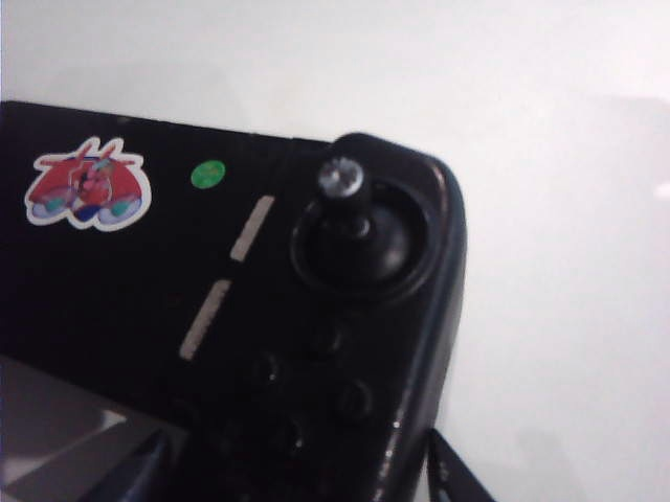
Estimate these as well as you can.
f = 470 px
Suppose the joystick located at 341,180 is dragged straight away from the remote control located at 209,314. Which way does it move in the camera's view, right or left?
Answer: right
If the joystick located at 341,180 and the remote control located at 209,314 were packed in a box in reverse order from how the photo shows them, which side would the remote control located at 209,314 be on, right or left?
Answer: right
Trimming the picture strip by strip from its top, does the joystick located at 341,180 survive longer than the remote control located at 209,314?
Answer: no
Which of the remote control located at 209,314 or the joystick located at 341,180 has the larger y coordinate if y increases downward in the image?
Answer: the remote control
